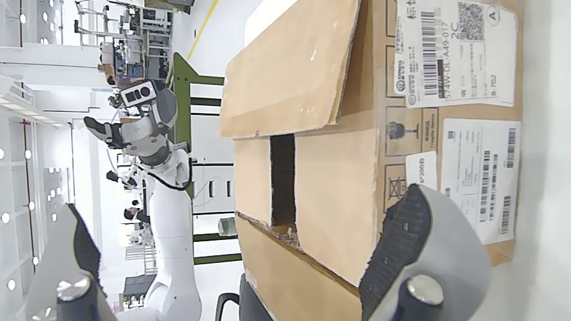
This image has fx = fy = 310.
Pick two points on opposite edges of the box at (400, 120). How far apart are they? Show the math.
Actual size ~ 33.5 cm
Opposite edges: (221, 119), (518, 122)
Size in pixels = sqrt((518 - 221)**2 + (122 - 119)**2) = 297 px
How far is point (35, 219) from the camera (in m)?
6.94
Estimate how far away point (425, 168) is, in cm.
21.5
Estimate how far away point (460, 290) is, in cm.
7.3
